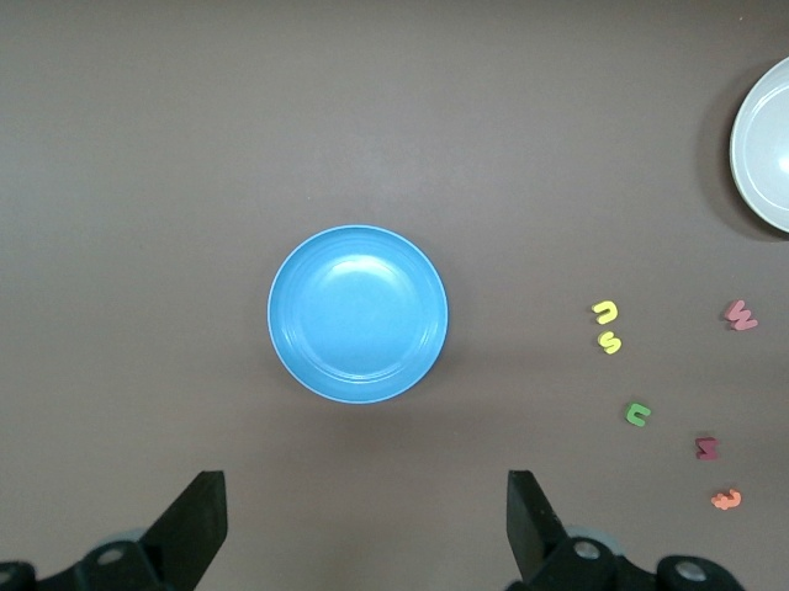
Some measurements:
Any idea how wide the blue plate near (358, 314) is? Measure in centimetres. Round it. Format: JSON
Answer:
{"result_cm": 20}
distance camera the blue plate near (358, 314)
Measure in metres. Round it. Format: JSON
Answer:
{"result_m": 0.54}
